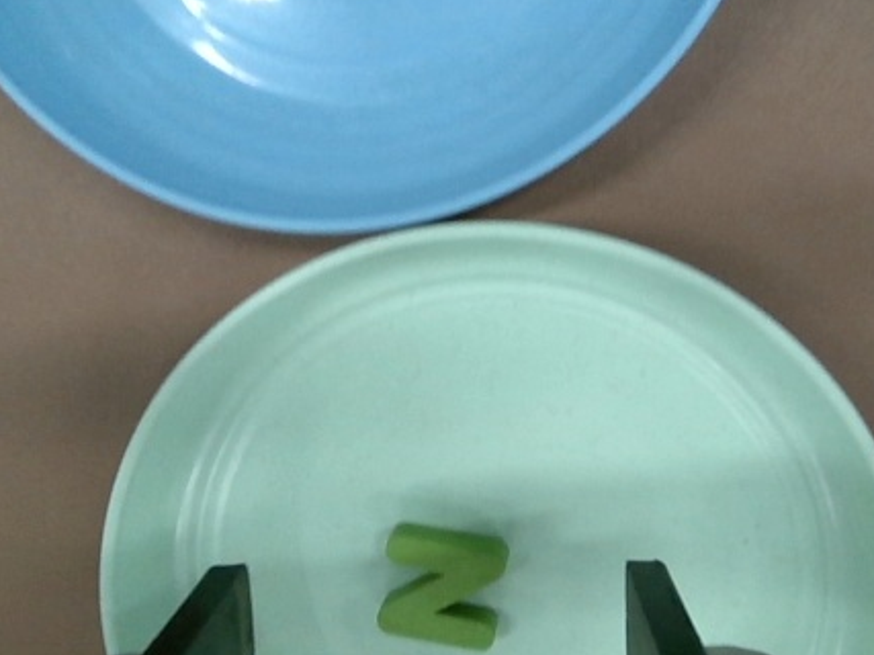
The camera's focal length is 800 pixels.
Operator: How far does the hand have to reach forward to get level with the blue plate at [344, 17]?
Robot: 1.8in
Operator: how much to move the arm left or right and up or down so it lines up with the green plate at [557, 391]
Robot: right: 1.1in, then up: 1.2in
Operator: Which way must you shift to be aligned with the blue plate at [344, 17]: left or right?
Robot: left
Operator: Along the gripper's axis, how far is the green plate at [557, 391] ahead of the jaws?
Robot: 1.7in
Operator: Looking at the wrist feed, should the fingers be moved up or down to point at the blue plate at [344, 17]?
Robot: up
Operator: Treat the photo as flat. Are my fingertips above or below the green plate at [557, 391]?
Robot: below
